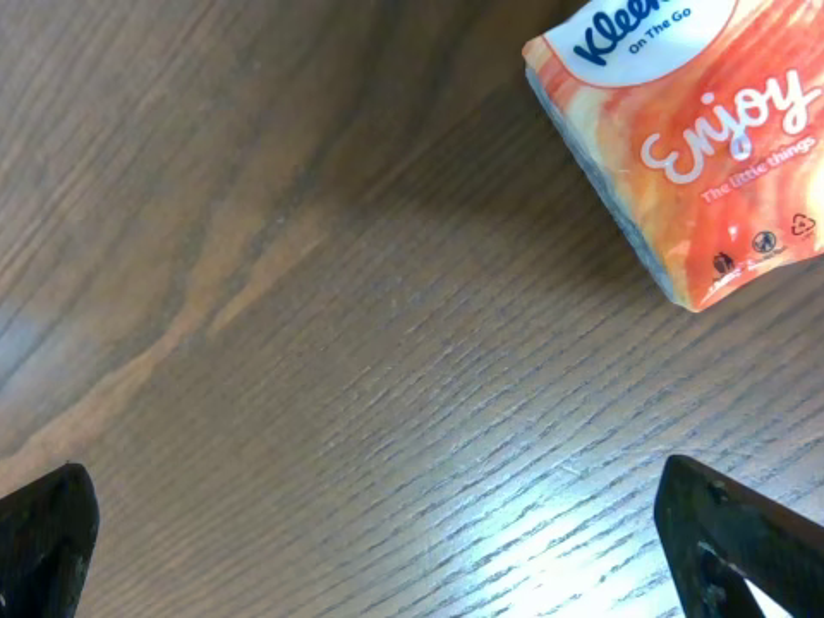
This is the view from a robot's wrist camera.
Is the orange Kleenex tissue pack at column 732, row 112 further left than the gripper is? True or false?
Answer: False.
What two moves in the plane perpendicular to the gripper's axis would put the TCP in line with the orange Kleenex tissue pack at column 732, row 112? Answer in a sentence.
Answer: Go 7.3 cm to the right and 6.1 cm up.
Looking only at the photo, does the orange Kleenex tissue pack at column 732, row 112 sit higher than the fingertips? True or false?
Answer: True.
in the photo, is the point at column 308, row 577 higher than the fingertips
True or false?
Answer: False.
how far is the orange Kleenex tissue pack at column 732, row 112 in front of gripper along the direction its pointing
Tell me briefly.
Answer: Still 4.5 cm.
